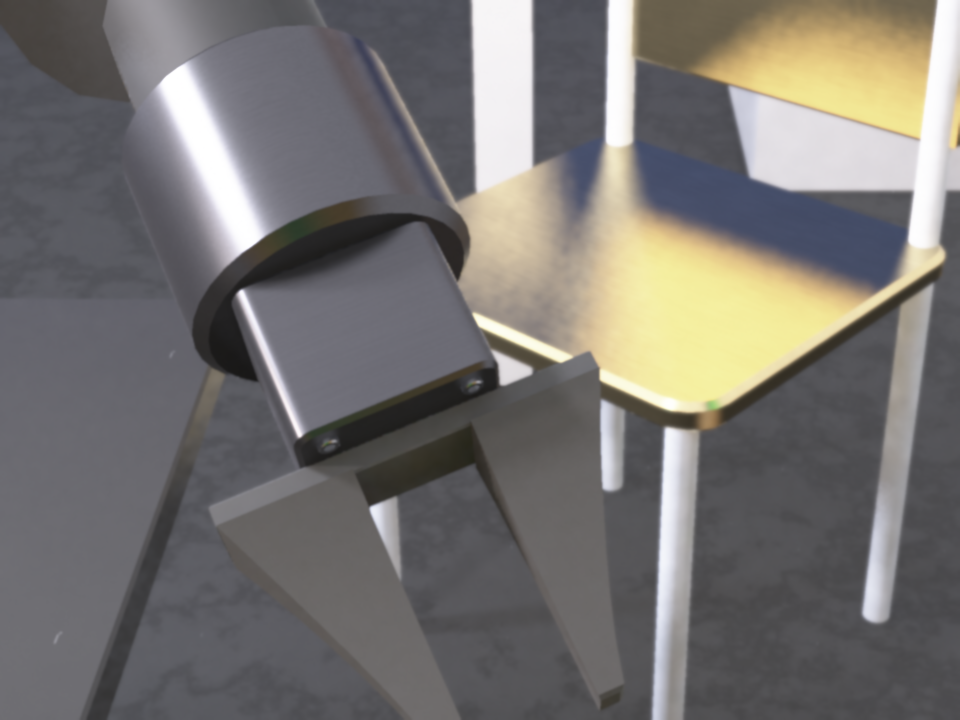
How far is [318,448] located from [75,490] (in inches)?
21.11

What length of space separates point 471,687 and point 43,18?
4.567ft

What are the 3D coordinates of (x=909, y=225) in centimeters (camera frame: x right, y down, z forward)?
(69.4, -21.7, 269.1)

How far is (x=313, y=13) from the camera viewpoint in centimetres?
42.5

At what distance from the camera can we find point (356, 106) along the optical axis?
388 mm

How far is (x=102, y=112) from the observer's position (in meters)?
3.18

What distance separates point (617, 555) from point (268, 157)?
1.61 metres

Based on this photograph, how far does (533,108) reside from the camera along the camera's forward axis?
124.25 inches

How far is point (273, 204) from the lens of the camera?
0.37 metres

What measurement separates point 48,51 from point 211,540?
1.59 metres

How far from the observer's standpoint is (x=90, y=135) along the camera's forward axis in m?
3.08

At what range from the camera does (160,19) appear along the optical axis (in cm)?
41.1

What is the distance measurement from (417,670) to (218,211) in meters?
0.11

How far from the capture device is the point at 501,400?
37.1 cm

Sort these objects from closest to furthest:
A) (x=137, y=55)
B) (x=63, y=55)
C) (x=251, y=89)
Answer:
(x=251, y=89) < (x=137, y=55) < (x=63, y=55)

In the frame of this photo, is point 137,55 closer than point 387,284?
No

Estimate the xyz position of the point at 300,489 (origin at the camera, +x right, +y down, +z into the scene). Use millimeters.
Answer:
(-39, 28, 363)

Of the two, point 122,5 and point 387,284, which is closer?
point 387,284

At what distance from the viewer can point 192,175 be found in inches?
15.05

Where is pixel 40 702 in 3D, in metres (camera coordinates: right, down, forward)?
(-0.191, 0.149, 0.724)

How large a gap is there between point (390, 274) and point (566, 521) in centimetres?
6.8

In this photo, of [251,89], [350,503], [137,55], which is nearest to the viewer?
[350,503]
